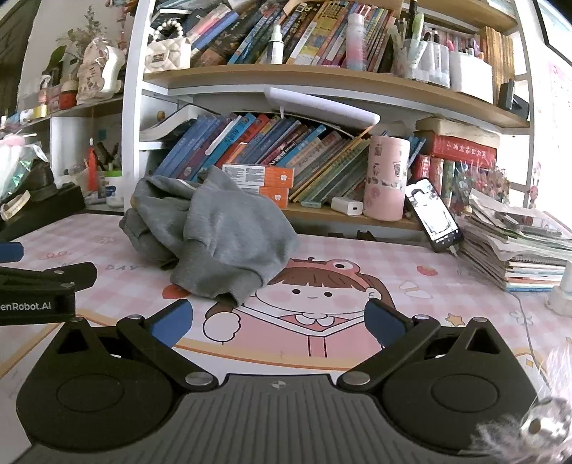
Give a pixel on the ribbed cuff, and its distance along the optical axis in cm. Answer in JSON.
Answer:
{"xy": [228, 282], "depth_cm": 27.5}

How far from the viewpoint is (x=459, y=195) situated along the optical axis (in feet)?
1.63

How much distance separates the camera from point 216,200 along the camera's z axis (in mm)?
341

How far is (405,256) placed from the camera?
1.398 ft

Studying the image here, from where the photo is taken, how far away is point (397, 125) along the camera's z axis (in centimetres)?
56.7

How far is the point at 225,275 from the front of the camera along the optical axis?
0.949ft

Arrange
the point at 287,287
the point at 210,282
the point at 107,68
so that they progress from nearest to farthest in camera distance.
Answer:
the point at 210,282 → the point at 287,287 → the point at 107,68

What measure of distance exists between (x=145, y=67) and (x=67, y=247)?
422 mm

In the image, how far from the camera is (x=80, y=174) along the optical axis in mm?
635

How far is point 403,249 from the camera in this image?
45.9 cm

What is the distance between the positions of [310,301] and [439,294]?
0.18 meters

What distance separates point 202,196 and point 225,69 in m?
0.31

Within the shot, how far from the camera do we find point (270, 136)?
552 mm

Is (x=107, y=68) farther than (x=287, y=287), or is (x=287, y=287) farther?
(x=107, y=68)

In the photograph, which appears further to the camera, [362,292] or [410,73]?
[410,73]

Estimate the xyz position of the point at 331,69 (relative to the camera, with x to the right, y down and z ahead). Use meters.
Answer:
(0.103, -0.317, 0.425)

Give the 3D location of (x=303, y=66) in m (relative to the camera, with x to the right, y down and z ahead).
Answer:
(0.051, -0.324, 0.431)

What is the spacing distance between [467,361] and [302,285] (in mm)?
273
